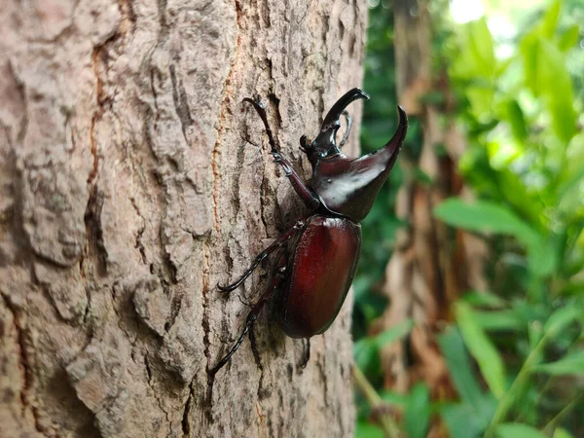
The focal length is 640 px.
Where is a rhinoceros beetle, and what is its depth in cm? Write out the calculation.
Position in the image: (321, 229)
Edge pixels: (212, 377), (364, 92)
Size in the image = √((364 − 212)² + (377 − 92)²) = 323 px
Actual size ≈ 6.7 cm
Distance from the camera = focal length × actual size / size in the image = 640 × 6.7 / 323 = 13.3 cm
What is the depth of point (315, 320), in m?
0.126
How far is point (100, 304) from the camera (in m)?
0.100
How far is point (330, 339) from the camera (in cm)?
14.3
